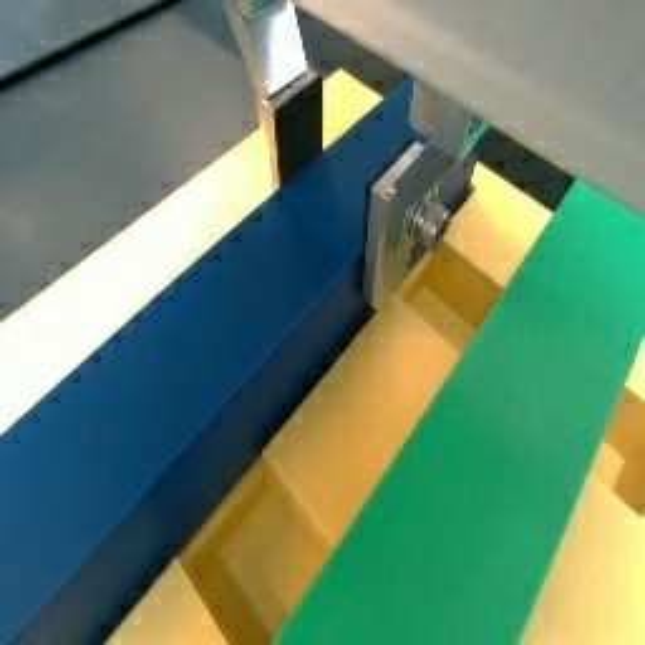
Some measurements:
camera range to point x=495, y=585 (inches): 3
camera depth of point x=207, y=46 (inches): 13
point x=207, y=46 to point x=495, y=585 straight line (inches): 14
point x=265, y=273 compared to point x=439, y=517, nearer: point x=439, y=517
dist point x=419, y=263 to point x=265, y=273 (inches): 3
line length point x=623, y=285 to point x=439, y=517 (inches): 3
shallower of point x=623, y=285 and point x=419, y=263: point x=623, y=285
viewer distance to point x=238, y=457 (inches): 5
